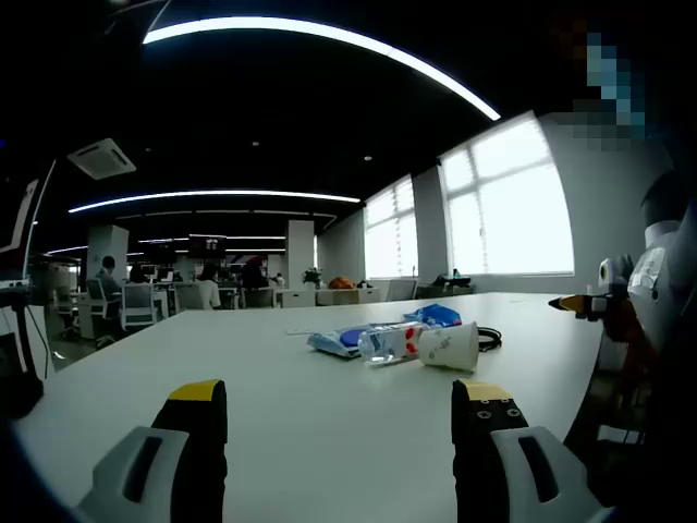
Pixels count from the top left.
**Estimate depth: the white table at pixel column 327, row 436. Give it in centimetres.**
17.6 centimetres.

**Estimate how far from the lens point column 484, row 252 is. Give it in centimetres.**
265.3 centimetres.

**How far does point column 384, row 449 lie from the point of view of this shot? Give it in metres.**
0.153 metres.

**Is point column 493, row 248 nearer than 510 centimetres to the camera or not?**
Yes.

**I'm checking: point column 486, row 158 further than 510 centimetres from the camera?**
No.

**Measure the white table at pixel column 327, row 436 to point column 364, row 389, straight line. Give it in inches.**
4.3 inches.

